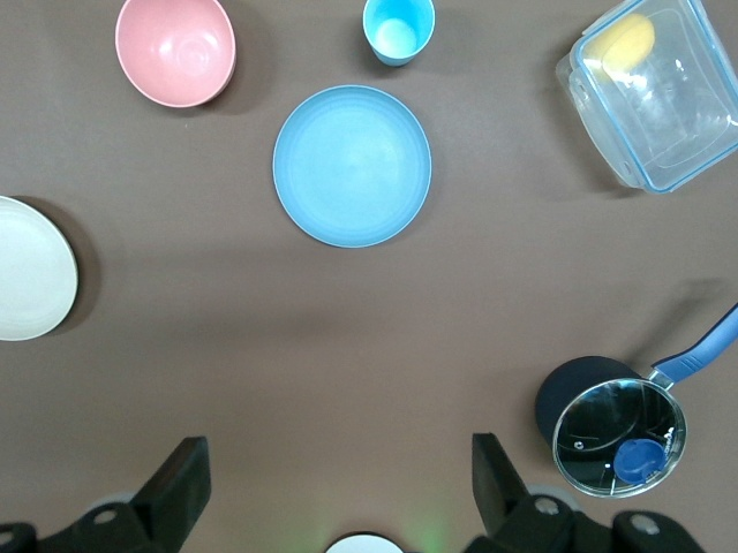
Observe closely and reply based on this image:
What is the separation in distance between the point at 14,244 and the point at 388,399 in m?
0.545

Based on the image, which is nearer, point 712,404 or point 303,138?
point 303,138

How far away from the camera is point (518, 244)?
0.597 m

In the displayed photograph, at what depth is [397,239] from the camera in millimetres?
598

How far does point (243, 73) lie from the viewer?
55.7 cm

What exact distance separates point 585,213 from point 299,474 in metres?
0.553

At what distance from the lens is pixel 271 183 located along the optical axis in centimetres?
58.6

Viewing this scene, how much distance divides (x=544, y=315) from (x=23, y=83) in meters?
0.746

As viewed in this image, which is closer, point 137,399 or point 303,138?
point 303,138

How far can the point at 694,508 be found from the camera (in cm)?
67.1

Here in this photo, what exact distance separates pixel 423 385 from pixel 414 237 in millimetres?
212

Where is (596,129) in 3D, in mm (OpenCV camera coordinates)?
(267, -177, 526)

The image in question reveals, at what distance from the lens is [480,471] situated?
0.445 feet

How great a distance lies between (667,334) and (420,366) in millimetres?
349

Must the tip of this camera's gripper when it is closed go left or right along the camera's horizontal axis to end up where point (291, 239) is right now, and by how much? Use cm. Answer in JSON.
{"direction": "left", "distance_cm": 9.8}

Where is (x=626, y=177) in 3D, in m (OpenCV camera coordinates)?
(0.307, -0.121, 0.534)

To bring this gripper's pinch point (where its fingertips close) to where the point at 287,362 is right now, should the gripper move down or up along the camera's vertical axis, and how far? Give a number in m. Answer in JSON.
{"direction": "down", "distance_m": 0.060}

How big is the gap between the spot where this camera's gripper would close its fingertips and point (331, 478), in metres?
0.565

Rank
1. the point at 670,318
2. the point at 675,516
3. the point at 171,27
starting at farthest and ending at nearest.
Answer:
the point at 675,516, the point at 670,318, the point at 171,27

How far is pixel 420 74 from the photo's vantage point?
0.555 meters

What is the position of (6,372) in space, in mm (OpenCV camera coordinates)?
(-533, 138, 644)

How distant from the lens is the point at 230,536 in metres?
0.695

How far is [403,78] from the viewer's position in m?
0.557

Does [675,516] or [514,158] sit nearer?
[514,158]

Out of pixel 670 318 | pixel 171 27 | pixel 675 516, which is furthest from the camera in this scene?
pixel 675 516

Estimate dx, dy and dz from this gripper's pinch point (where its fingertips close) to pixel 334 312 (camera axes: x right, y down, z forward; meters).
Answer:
(-0.040, -0.012, 0.456)

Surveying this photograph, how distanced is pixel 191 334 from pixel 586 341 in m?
0.556
